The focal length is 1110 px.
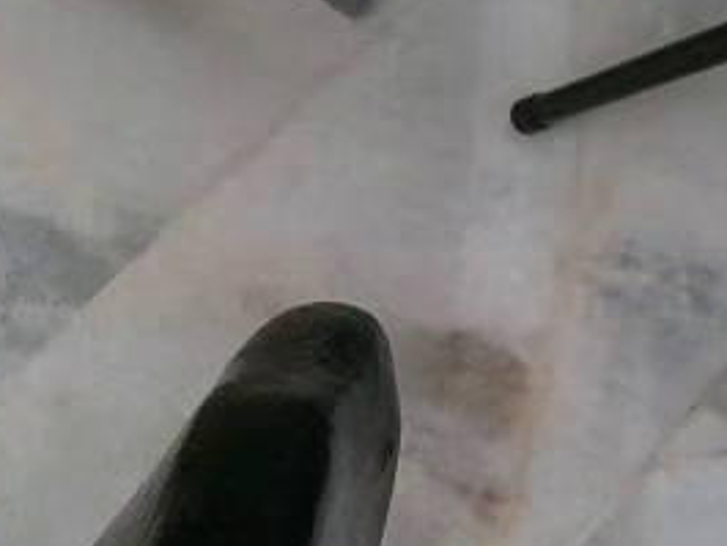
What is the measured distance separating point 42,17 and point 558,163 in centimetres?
34.9

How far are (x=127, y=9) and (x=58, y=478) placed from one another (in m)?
0.302

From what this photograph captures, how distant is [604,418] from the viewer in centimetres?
66.8

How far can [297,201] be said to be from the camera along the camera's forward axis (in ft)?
2.310

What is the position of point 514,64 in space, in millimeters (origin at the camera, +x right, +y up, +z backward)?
(99, 135, -718)

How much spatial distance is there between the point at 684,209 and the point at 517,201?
0.107 meters

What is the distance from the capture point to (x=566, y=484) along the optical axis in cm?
66.1

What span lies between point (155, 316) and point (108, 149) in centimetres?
11.3

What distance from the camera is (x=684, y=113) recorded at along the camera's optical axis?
27.79 inches

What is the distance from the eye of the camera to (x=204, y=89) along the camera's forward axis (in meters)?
0.723

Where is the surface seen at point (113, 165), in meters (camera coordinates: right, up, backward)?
(-0.156, 0.067, -0.714)

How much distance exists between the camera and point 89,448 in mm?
677

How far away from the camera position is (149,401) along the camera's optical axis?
2.235 ft

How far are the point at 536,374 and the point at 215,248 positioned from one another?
21.4 centimetres

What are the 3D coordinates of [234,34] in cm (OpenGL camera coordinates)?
(-8.3, 15.4, -72.9)

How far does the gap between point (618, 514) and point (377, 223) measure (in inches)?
9.09

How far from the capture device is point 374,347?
0.097 m

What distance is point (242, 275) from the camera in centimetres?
69.5
